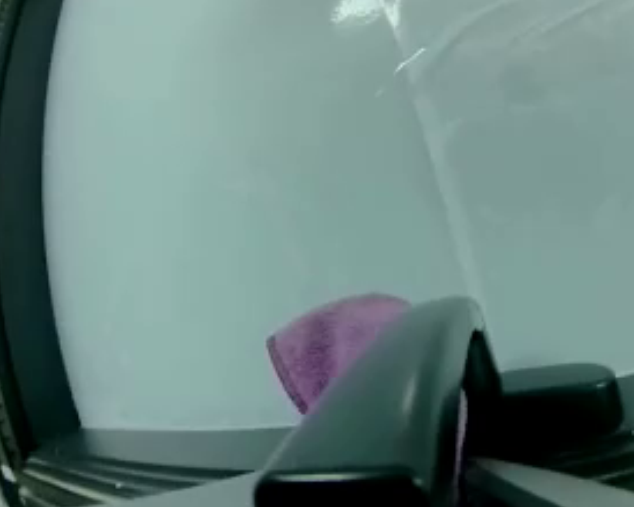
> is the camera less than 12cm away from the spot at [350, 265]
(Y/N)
N
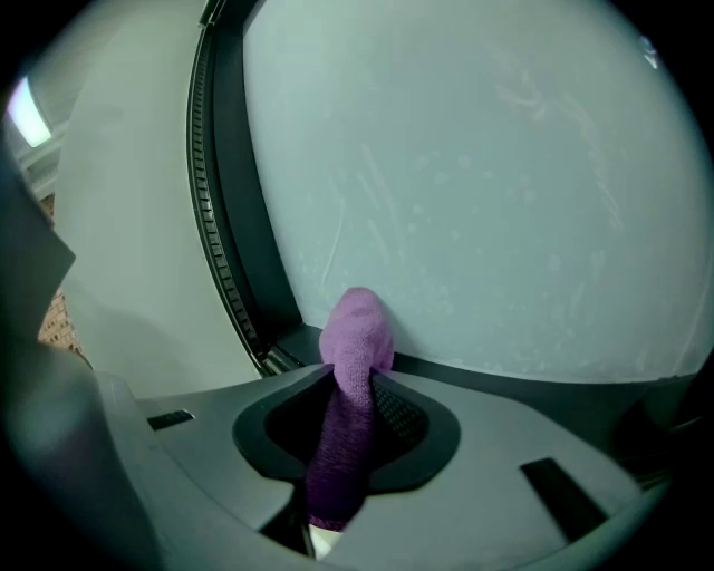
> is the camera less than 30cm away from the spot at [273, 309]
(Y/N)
Y
